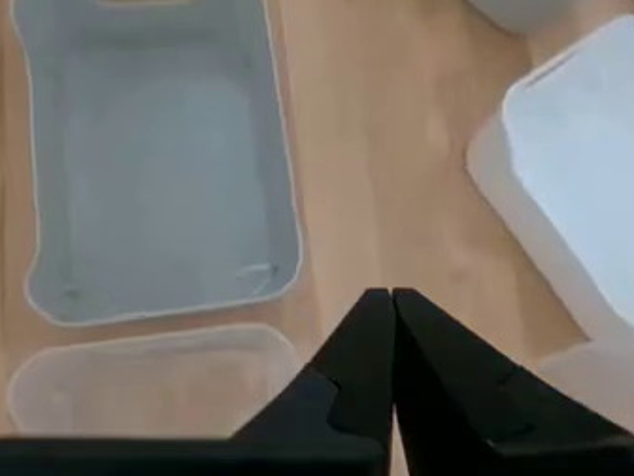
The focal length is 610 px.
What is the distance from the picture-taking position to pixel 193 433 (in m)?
0.36

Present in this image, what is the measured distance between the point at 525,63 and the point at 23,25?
339 mm

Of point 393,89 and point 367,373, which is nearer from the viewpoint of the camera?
point 367,373

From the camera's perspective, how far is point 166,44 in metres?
0.40

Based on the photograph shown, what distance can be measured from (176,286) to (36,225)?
8.6cm

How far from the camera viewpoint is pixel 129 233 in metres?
0.38

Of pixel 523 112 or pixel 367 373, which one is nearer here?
pixel 367 373

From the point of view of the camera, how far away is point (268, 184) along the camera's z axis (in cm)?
39.0

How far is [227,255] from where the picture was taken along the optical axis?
385 millimetres

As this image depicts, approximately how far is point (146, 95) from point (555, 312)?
1.017ft

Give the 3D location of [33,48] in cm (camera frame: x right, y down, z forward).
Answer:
(-16.2, -10.8, 34.7)

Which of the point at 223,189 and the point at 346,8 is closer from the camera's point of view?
the point at 223,189

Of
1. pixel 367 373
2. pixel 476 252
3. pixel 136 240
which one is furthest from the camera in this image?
pixel 476 252

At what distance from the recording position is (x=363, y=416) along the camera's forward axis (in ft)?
0.20

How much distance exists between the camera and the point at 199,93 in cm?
40.3

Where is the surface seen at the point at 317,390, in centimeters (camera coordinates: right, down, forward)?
(0.0, 1.7, 6.9)

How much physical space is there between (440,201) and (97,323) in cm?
23.1

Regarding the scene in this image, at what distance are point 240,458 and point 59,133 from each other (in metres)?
0.39

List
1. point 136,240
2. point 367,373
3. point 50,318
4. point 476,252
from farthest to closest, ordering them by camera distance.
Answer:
point 476,252
point 136,240
point 50,318
point 367,373

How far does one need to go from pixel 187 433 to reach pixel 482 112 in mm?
291

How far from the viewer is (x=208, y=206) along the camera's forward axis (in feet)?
1.28

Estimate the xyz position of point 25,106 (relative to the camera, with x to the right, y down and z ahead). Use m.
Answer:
(-0.185, -0.083, 0.388)

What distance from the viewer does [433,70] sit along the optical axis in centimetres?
43.6
